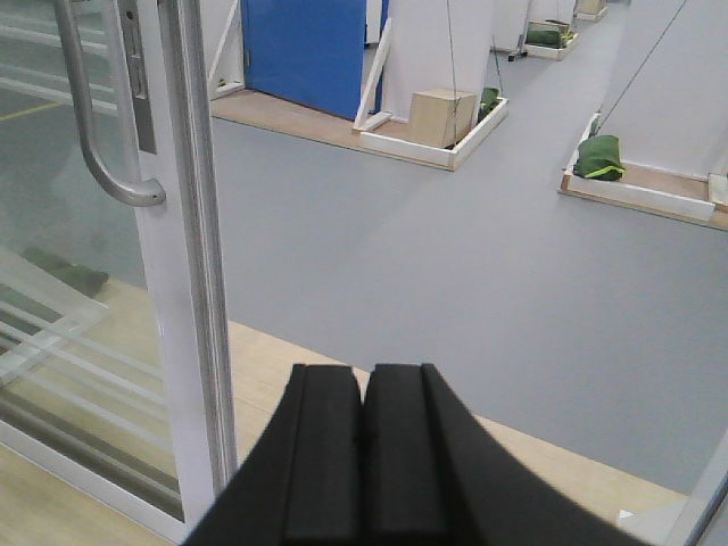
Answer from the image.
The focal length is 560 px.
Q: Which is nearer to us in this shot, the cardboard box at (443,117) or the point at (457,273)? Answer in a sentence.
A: Of the cardboard box at (443,117) and the point at (457,273), the camera is closer to the point at (457,273).
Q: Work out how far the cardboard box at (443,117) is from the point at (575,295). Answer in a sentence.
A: The vector from the cardboard box at (443,117) to the point at (575,295) has a length of 4.0 feet.
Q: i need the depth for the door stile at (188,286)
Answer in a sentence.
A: Relative to the camera, the door stile at (188,286) sits at a depth of 2.4 feet.
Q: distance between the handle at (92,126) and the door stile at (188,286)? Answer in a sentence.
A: distance from the handle at (92,126) to the door stile at (188,286) is roughly 0.7 feet
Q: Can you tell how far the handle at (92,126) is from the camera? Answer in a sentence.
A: Along the camera's viewing axis, the handle at (92,126) is 1.9 feet out.
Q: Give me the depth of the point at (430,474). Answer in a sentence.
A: Relative to the camera, the point at (430,474) sits at a depth of 0.3 feet.
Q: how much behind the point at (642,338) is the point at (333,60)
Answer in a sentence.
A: The point at (333,60) is farther from the camera than the point at (642,338) by 5.1 feet.
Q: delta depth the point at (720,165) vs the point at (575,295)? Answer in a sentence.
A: How much farther the point at (720,165) is than the point at (575,295) from the camera: 2.9 feet.
